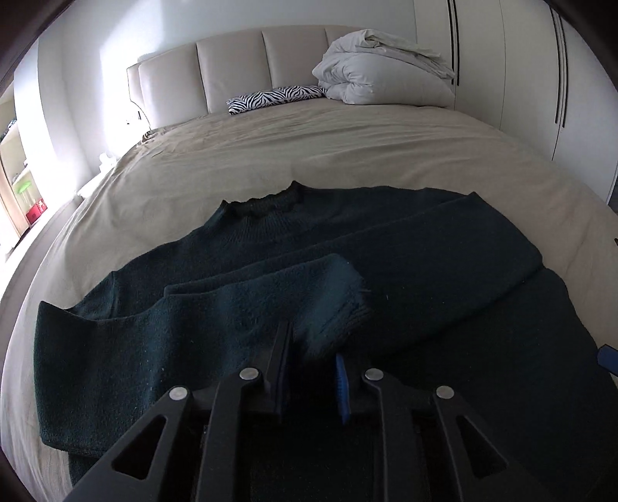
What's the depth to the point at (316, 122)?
23.0 in.

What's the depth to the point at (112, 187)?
17.5 in.

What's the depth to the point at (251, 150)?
16.9 in.

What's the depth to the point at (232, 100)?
41.6 in.

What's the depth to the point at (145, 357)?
4.9 in.

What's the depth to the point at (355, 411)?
2.4 in.

